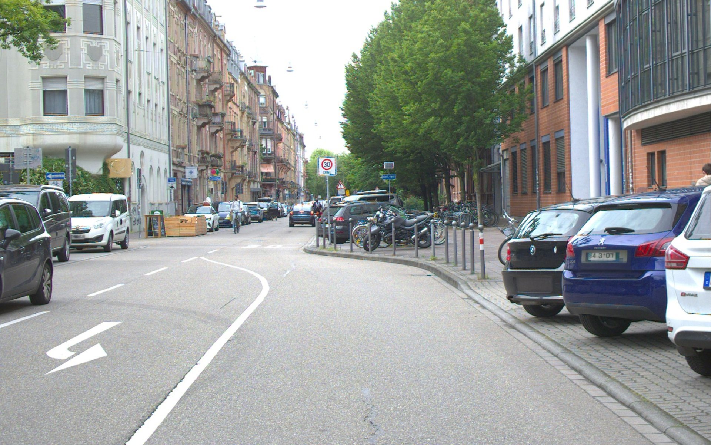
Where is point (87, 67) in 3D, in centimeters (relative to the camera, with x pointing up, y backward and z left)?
(664, -5643, 1182)

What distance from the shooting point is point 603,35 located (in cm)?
4644

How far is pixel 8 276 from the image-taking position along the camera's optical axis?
1704cm

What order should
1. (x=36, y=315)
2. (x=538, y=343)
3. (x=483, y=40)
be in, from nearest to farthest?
(x=538, y=343) → (x=36, y=315) → (x=483, y=40)

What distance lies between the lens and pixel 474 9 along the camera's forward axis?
5168 cm

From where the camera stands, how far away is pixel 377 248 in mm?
35374

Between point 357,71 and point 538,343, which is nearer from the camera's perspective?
point 538,343

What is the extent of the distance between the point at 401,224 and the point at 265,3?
45.5 ft

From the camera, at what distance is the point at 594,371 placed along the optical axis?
10785 millimetres

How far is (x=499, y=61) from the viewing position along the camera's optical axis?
5023 cm

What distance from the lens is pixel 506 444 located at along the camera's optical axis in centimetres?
779

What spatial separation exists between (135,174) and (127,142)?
6368 millimetres

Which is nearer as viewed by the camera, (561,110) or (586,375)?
(586,375)

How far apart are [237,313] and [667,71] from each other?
17.8 meters

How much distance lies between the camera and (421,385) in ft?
33.5

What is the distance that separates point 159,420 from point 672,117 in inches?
1021

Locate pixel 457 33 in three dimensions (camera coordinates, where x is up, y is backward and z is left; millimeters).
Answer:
(7744, -53800, -4420)

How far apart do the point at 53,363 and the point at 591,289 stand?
510cm

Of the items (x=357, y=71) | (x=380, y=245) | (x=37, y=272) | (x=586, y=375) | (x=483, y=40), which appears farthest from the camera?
(x=357, y=71)

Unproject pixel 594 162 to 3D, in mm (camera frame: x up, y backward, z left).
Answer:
(2158, -50066, -9523)

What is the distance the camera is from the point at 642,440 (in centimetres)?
778

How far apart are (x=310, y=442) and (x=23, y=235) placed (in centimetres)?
1052
